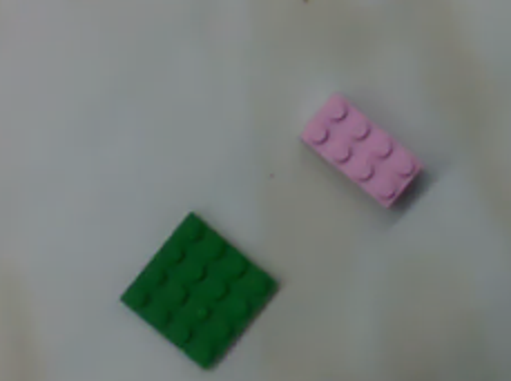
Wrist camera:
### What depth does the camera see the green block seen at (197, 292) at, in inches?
11 in

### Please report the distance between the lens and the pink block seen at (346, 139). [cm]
28 cm

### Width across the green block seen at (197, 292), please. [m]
0.03 m

